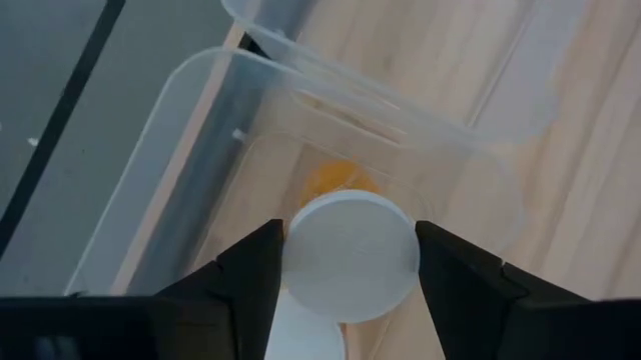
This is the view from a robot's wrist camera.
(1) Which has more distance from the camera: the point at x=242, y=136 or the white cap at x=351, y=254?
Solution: The point at x=242, y=136
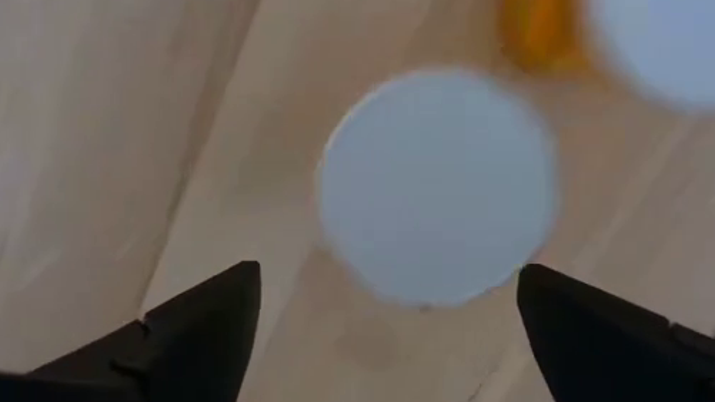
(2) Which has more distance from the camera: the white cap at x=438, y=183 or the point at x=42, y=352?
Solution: The point at x=42, y=352
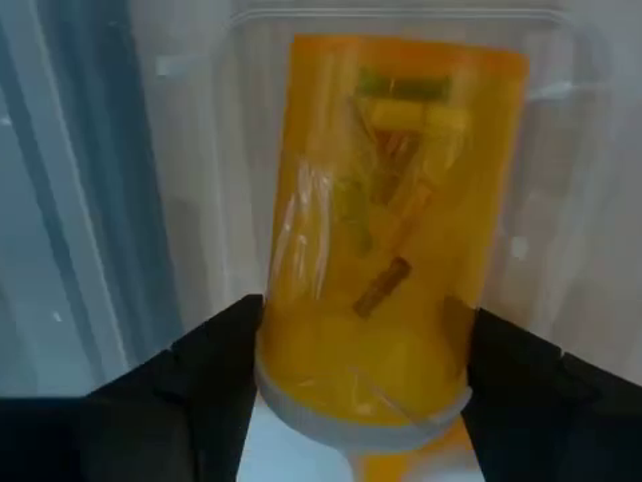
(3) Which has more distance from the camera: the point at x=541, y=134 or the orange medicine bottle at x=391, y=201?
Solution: The point at x=541, y=134
